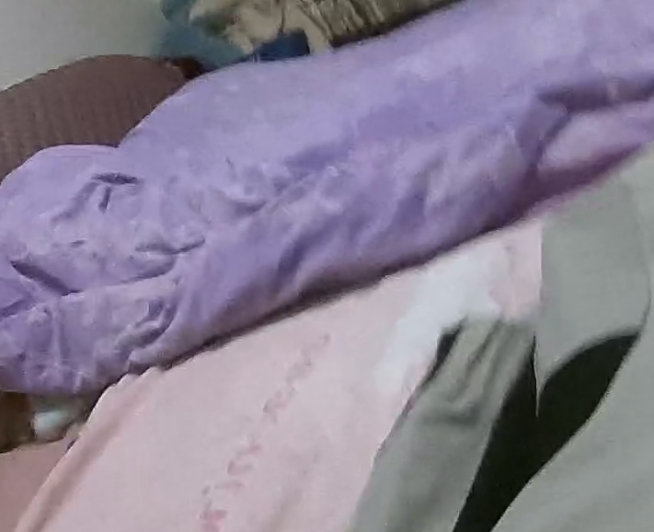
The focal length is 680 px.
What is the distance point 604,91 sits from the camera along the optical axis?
0.511 metres

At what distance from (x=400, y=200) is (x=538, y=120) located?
0.130 m

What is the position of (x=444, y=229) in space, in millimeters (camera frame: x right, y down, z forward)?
(90, -29, 525)

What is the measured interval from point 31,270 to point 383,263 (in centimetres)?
50.3

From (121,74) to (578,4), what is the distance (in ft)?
5.121

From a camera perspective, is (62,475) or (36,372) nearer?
(62,475)

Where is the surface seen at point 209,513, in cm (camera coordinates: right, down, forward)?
(-7.3, 14.8, 39.2)

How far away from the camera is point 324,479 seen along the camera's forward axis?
363 mm

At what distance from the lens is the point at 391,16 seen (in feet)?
7.436

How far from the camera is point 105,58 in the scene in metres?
1.981

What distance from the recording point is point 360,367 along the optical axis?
0.448m

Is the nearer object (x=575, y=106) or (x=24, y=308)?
(x=575, y=106)

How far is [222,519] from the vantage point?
38.0 cm

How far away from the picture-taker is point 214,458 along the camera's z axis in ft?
1.474

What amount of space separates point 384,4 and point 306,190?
1.862 meters

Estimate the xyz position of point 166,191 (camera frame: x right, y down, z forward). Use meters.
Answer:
(-0.210, -0.101, 0.879)

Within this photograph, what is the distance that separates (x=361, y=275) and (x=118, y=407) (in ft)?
0.852

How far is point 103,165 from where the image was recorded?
1.016 metres

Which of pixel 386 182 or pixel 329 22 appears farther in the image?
pixel 329 22

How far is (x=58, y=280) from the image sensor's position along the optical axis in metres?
0.795

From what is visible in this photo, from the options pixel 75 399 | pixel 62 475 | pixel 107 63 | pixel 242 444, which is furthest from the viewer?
pixel 107 63

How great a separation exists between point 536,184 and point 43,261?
602 millimetres

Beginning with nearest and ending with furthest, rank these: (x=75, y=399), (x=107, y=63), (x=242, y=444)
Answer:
(x=242, y=444)
(x=75, y=399)
(x=107, y=63)
